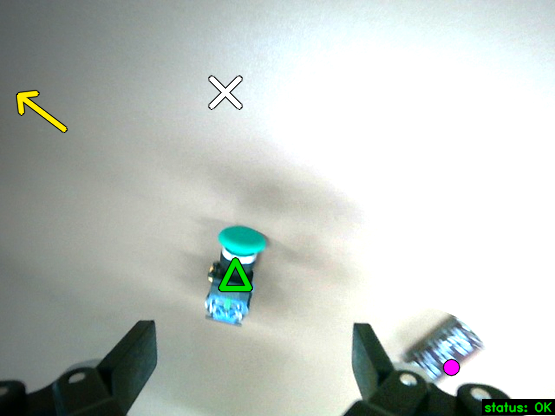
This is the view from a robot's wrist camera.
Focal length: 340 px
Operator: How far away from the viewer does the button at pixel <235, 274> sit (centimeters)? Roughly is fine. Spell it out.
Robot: Twenty-seven centimetres.
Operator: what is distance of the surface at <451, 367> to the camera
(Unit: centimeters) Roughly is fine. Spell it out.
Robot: Twenty-seven centimetres.
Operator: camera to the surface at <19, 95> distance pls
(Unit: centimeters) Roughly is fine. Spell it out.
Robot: Twenty-eight centimetres.
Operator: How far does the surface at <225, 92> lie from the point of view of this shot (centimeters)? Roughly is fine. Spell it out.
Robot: Twenty-six centimetres.
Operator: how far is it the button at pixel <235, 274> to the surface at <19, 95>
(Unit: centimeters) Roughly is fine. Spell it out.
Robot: Twenty-four centimetres.
